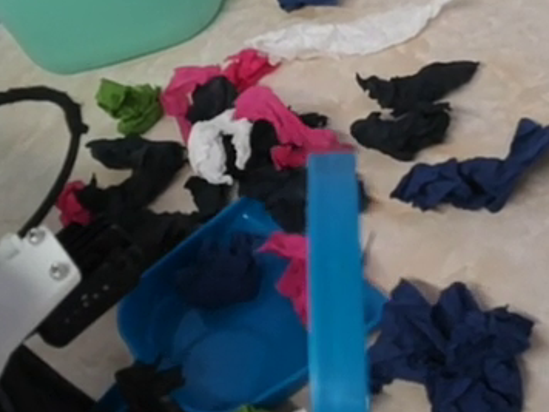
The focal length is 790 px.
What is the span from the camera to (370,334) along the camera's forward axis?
0.378 meters

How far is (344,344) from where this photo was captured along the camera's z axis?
10.6 centimetres

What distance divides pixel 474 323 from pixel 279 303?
0.106 meters

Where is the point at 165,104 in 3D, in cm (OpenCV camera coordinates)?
(-7.6, -7.1, 54.8)

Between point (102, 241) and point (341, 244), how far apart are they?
0.681ft

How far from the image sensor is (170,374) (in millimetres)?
371

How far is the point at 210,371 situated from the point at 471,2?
304 millimetres

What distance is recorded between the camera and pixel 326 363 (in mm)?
106

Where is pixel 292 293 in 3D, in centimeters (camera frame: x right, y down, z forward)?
(0.9, 4.5, 40.1)

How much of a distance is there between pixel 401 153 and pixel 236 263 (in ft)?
0.375

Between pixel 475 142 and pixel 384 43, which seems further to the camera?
pixel 384 43

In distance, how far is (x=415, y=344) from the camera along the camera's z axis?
351 millimetres

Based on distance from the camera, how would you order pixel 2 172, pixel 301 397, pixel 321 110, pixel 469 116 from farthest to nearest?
pixel 2 172, pixel 321 110, pixel 469 116, pixel 301 397

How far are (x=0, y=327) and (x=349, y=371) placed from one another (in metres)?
0.228

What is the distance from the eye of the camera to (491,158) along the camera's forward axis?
0.414 meters

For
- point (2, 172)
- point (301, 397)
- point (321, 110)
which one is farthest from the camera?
point (2, 172)

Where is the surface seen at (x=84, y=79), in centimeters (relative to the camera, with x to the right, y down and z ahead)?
(-15.5, -10.3, 63.1)

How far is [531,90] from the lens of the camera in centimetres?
44.8

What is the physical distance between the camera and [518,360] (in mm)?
344

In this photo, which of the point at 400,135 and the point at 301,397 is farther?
the point at 400,135

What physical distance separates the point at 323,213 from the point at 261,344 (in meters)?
0.279

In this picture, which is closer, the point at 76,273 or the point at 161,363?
the point at 76,273

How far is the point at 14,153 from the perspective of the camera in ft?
1.969
